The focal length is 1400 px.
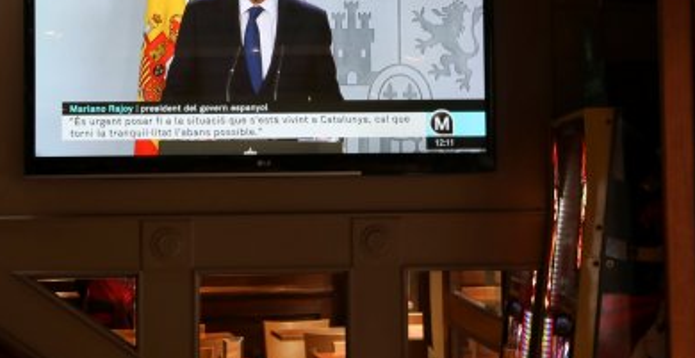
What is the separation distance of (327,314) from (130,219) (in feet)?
2.99

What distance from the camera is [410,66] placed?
19.3ft

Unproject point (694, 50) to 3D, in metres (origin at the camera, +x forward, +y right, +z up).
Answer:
(5.26, 1.31, 0.48)

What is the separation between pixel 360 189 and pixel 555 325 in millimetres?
1016

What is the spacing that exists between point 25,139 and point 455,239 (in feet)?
6.00

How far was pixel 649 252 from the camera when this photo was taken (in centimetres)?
526

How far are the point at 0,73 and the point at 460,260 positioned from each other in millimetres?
2072

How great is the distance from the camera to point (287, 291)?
593cm

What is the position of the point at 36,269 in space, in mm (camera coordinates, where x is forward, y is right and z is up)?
(5776, -1276, -373)

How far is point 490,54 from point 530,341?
122 cm

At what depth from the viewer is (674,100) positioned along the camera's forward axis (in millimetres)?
5221

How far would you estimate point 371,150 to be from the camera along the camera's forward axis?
5.86 metres

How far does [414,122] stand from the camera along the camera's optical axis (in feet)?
19.3

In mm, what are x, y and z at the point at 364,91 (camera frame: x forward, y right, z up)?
(5862, 71, 366)

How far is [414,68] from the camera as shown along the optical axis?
5881 millimetres

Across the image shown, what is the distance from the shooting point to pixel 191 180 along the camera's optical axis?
19.2 feet

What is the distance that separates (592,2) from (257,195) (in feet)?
5.43

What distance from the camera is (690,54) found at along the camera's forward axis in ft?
17.3
